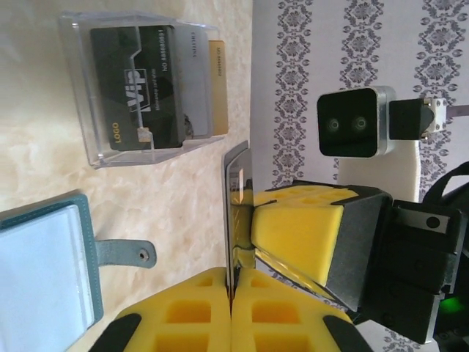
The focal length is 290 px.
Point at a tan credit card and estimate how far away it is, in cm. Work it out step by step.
Position in the image: (217, 45)
Endpoints: (216, 40), (221, 134)
Apparent size = sqrt((221 - 216)**2 + (134 - 40)**2) = 94 px
Physical size ~ 8.2 cm
Distance = focal length * physical size / apparent size = 290 * 8.2 / 94 = 25.3 cm
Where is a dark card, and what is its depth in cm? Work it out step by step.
Position in the image: (134, 58)
Endpoints: (131, 27), (145, 149)
Apparent size = sqrt((145 - 131)**2 + (149 - 27)**2) = 123 px
Physical size ~ 8.3 cm
Distance = focal length * physical size / apparent size = 290 * 8.3 / 123 = 19.6 cm
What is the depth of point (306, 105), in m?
0.610
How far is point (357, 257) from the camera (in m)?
0.134
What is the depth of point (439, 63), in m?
0.521
